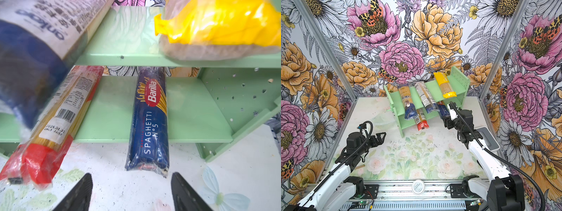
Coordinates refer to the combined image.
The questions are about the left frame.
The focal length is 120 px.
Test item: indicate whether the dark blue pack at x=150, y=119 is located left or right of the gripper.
right
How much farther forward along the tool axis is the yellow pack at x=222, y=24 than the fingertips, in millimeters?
26 mm
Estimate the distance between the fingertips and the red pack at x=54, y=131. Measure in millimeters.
153 mm
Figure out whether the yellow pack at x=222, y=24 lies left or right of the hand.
right
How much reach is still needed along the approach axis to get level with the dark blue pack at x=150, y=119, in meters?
0.107 m
